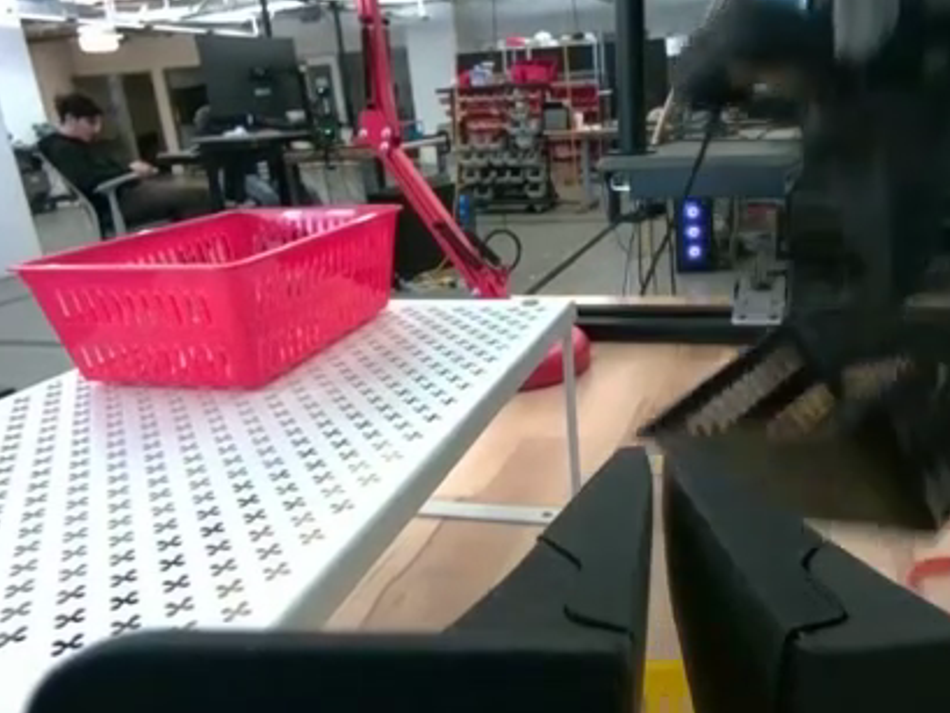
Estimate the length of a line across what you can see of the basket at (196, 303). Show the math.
Physical size ≈ 15.8 cm
Edges: (64, 341), (392, 264)
Size in the image = √((392 - 64)² + (341 - 264)²) = 337 px
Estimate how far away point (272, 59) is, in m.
3.771
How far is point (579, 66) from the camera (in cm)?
428.0
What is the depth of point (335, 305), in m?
0.372
